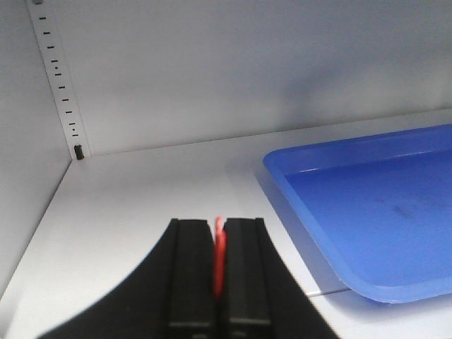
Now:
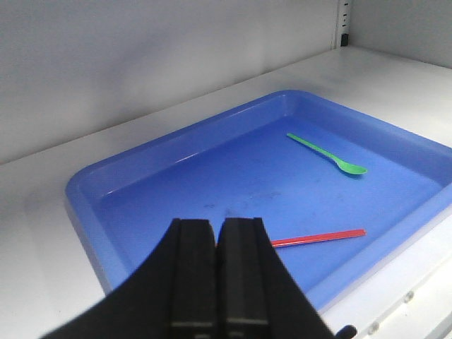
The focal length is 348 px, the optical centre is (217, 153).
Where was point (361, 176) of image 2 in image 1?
out of view
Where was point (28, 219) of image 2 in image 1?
[230, 179]
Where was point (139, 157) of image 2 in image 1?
[319, 152]
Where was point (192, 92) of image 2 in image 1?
[363, 114]
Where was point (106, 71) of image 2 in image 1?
[296, 85]
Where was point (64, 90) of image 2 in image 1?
[262, 95]
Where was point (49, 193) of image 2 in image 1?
[243, 166]
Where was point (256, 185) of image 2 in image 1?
[428, 195]
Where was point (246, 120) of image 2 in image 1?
[421, 143]
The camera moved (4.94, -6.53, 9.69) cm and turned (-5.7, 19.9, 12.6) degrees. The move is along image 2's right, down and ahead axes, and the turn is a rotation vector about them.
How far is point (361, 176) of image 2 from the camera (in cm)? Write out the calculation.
Same point in image 1: out of view, so can't triangulate
Depth by eye ≈ 35.8 cm
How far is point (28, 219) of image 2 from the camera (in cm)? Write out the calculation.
Same point in image 1: (230, 179)
Lens distortion: small
With the camera's turn undone = (230, 179) rotated by (5.7, -19.9, -12.6) degrees = (108, 155)
Shift in x = 108 - 28 = 80 px
Pixels from centre = 108 - 217 = -109 px
Depth = (focal length · move right - pixels from centre · move ahead) / shift = (348 · 4.94 - (-109) · 9.69) / 80 = (1719.12 - (-1056.21)) / 80 = 2775.33 / 80 = 34.7 cm
